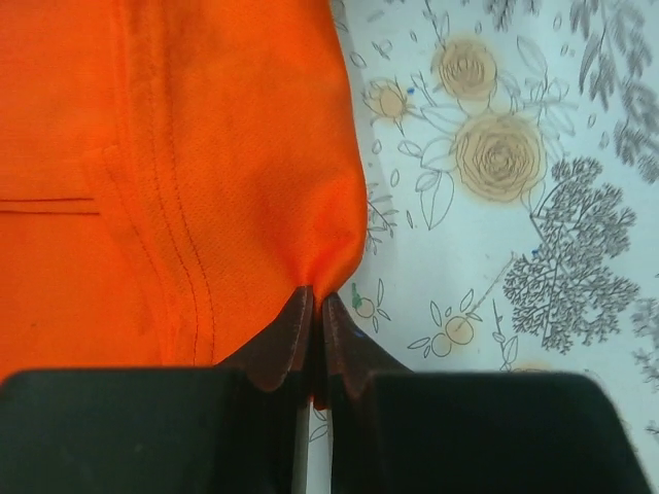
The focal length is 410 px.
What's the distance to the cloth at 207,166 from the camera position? 14.3 cm from the camera.
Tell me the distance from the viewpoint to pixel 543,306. It's about 17.4 cm away.
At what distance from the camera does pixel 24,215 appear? The camera is 16.0 cm from pixel 24,215.
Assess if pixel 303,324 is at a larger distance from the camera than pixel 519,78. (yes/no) No
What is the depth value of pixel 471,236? Roughly 17.4 cm.
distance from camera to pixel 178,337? Roughly 15.2 cm from the viewpoint.
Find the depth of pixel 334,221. It's about 14.7 cm away.
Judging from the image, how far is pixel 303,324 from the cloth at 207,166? Just about 7.0 cm.
